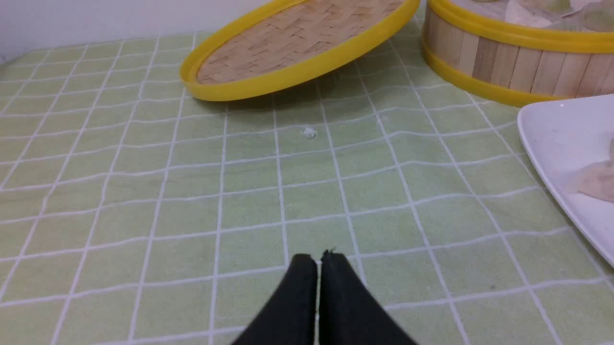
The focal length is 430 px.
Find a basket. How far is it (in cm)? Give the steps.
Location: (509, 67)
Opposite edges: (509, 104), (524, 26)
Size in pixels = √((524 - 509)² + (104 - 26)²) = 79 px
Physical size ≈ 6.9 cm
Distance from the camera = focal length × physical size / size in pixels = 430 × 6.9 / 79 = 37.6 cm
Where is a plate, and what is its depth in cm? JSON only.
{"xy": [551, 139], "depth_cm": 34.5}
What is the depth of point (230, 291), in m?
0.273
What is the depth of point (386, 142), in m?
0.372
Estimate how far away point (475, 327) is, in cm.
24.6
